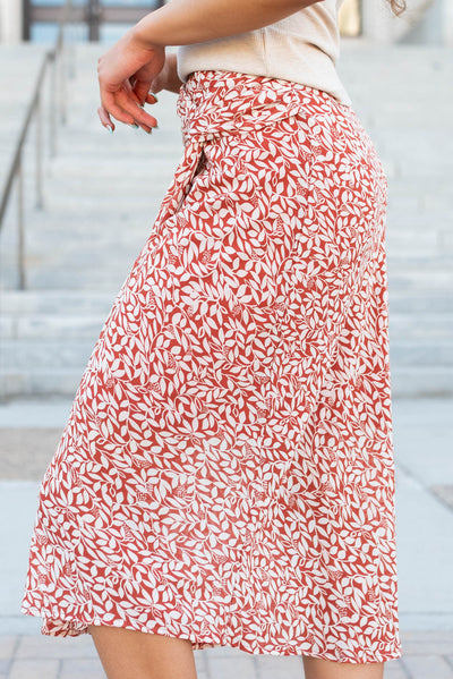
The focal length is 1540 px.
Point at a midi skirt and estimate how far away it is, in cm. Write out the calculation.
Position in the image: (238, 398)
Edge pixels: (197, 647), (288, 85)
Size in the image = sqrt((288 - 197)^2 + (647 - 85)^2) = 569 px
True size ≈ 74.0 cm
Distance = focal length * true size / size in the image = 1540 * 74.0 / 569 = 200.3 cm
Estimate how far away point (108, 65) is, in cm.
205.3
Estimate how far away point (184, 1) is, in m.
1.95
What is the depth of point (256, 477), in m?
2.03
